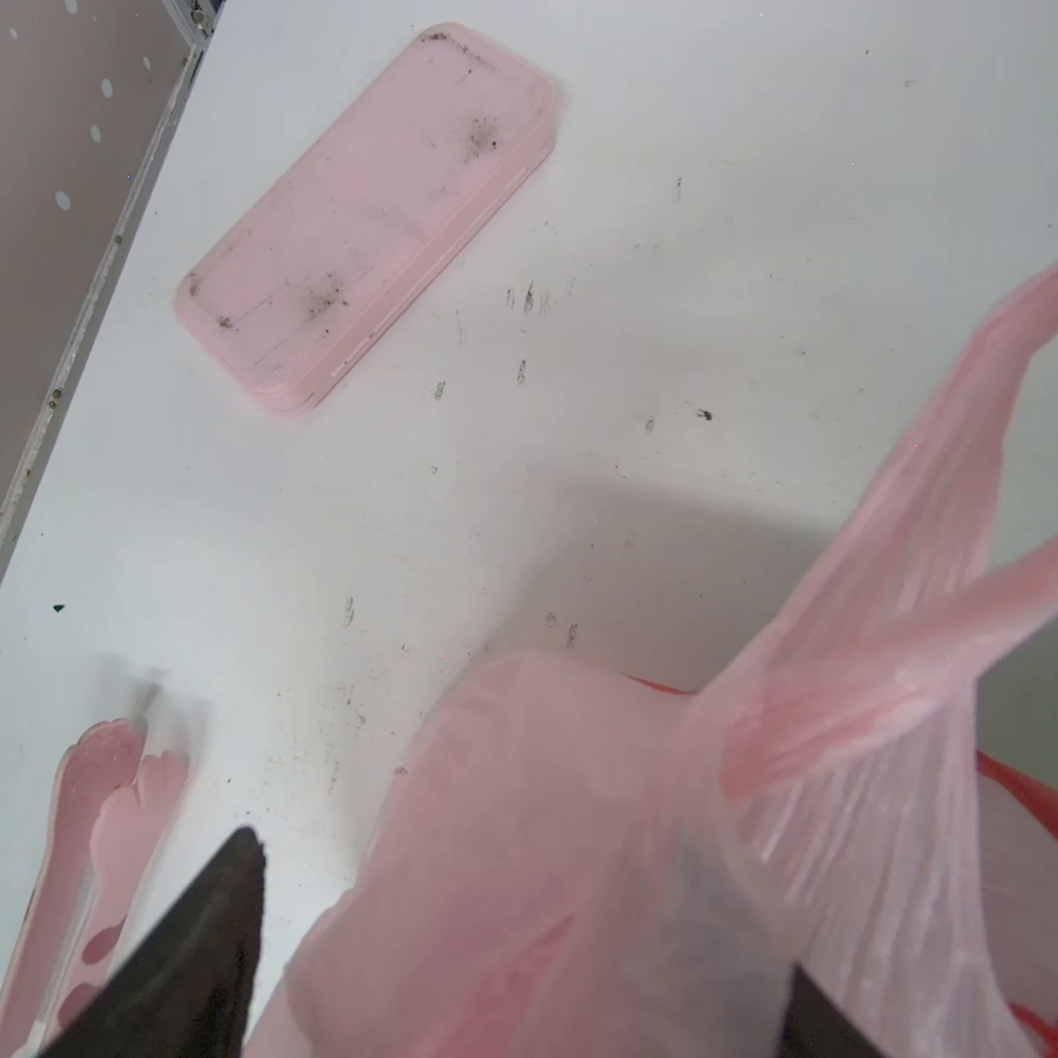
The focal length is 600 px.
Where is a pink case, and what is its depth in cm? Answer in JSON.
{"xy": [314, 273], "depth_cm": 28.3}
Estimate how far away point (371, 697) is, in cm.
26.0
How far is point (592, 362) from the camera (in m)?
0.28
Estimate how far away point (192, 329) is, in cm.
29.0
